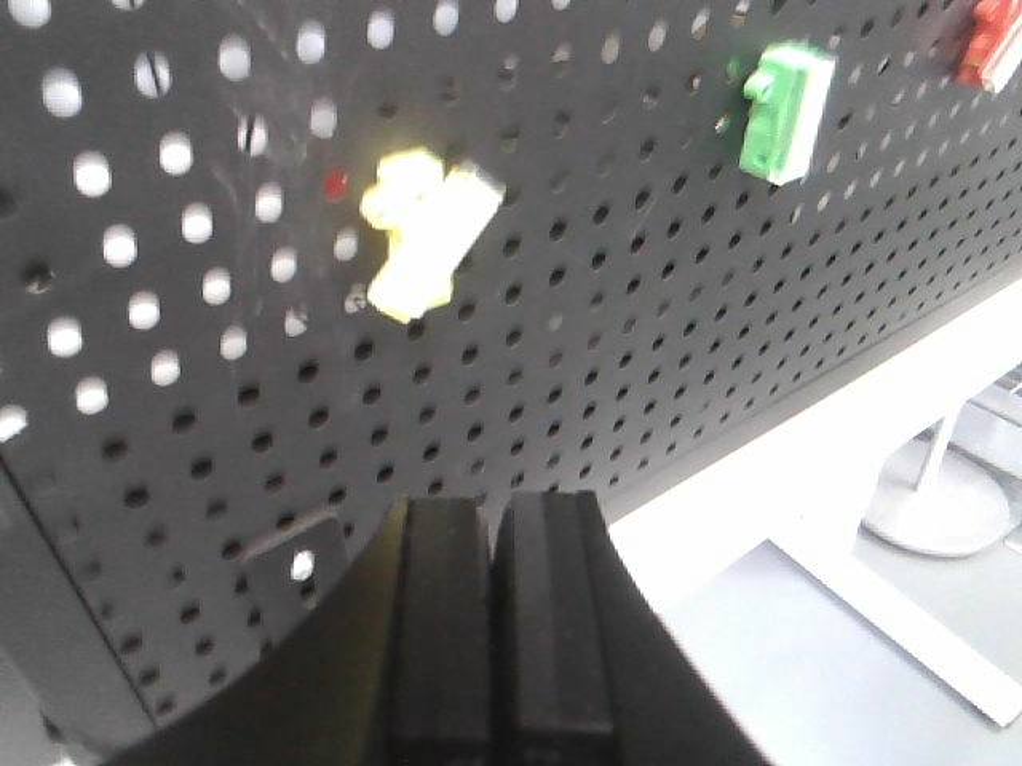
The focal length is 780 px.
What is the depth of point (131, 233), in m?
0.16
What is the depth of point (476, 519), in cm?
10.0
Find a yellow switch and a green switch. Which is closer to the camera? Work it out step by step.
Yellow switch: at (423, 229), depth ≈ 18.5 cm
Green switch: at (783, 109), depth ≈ 23.3 cm
Comparison: 18.5 < 23.3
Closer: yellow switch
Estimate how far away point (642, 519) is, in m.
0.33
